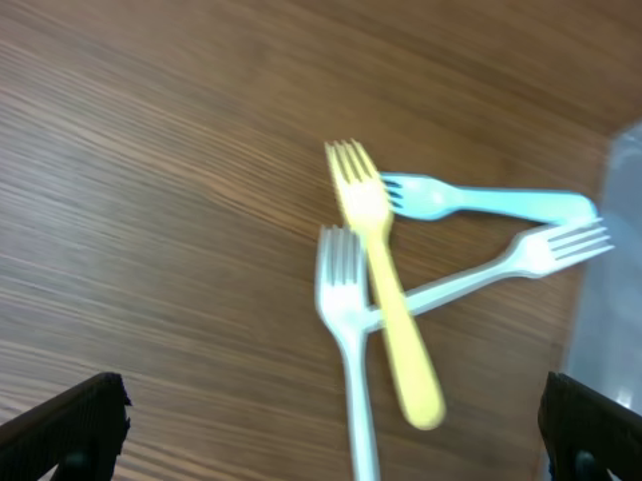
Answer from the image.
Query: To pick up the yellow utensil handle near <416, 381>, how wide is it across? Measure in cm.
Result: 1.8 cm
Query: I'd like the real length of the yellow utensil handle near <416, 381>, please.
A: 6.4 cm B: 10.4 cm C: 27.3 cm D: 16.9 cm
Result: B
